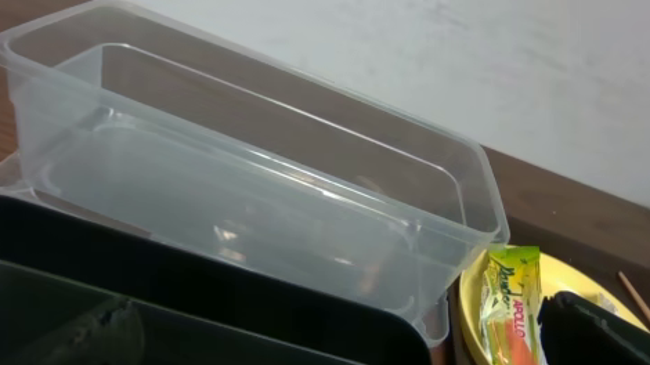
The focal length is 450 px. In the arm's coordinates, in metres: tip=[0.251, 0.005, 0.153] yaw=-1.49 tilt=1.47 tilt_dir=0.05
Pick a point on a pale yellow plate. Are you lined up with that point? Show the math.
Pale yellow plate: pixel (560, 277)
Where the gripper would land, going straight down: below the image
Gap right in the image ≈ 0.268 m
Gap up in the image ≈ 0.224 m
Image right, in the arm's axes = (cos(yaw), sin(yaw)) = (cos(-1.49), sin(-1.49)) = (0.081, -0.997)
Image up, in the arm's axes = (-sin(yaw), cos(yaw)) = (0.997, 0.081)
Move = gap right * image right + gap up * image up = 0.268 * (0.081, -0.997) + 0.224 * (0.997, 0.081) = (0.245, -0.249) m
Target = tip + move = (0.251, 0.005) + (0.245, -0.249) = (0.496, -0.244) m
Length of the move = sqrt(0.245^2 + (-0.249)^2) = 0.349 m
Lined up (within 0.02 m)? 0.349 >= 0.02, so no
